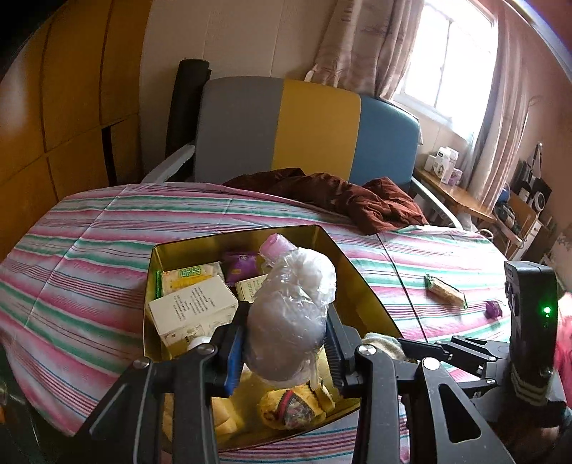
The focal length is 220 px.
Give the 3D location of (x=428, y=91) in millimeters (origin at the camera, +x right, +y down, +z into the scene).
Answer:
(1005, -1108, 975)

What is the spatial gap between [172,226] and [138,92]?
1.199 m

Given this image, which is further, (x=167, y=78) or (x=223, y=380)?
(x=167, y=78)

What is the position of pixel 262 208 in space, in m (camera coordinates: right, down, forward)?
(-0.049, -0.092, 0.489)

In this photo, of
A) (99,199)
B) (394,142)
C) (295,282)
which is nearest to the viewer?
(295,282)

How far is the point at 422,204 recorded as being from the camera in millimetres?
1451

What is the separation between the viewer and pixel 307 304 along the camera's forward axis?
0.095 m

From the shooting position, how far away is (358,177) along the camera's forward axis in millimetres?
996

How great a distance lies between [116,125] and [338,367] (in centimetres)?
132.1

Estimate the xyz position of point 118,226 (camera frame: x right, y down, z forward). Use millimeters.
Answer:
(-359, -51, 375)

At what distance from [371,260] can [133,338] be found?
42.3 centimetres

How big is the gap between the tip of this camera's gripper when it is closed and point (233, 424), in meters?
0.153

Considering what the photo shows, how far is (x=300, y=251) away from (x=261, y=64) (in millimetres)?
1263

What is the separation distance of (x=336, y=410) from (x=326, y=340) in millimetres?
165

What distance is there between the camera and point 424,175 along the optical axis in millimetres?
1128

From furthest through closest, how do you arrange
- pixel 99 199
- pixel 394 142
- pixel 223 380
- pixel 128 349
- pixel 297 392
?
1. pixel 394 142
2. pixel 99 199
3. pixel 128 349
4. pixel 297 392
5. pixel 223 380

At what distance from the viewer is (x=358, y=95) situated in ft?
2.742

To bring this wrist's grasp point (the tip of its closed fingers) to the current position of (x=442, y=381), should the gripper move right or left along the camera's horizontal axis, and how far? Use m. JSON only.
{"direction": "right", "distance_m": 0.055}

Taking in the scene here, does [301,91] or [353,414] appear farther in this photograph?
[301,91]

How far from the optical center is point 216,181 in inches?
38.72

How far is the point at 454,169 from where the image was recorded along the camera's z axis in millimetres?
1100

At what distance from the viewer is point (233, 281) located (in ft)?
0.969

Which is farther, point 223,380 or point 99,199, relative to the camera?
point 99,199

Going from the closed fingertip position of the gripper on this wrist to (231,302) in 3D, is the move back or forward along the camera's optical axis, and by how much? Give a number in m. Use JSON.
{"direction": "forward", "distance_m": 0.100}

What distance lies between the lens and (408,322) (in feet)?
0.975

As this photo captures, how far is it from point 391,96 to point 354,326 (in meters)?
1.260

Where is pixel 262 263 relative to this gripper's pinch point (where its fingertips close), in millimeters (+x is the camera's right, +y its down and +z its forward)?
(-33, -14, 205)
